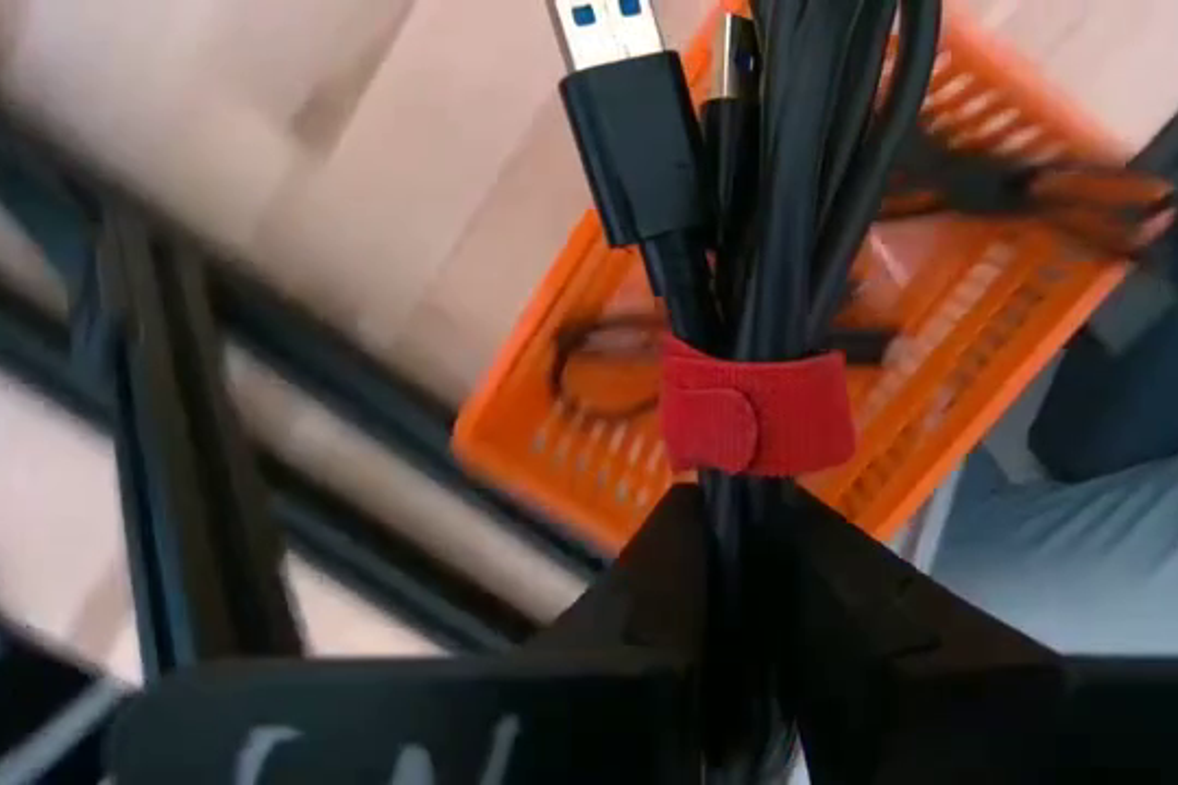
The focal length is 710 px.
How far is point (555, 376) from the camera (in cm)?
22.1
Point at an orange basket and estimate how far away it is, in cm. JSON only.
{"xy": [1000, 291], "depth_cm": 19.9}
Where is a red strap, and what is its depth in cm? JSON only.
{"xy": [755, 415], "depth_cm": 8.1}
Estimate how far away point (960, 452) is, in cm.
18.7
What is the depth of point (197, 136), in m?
0.219
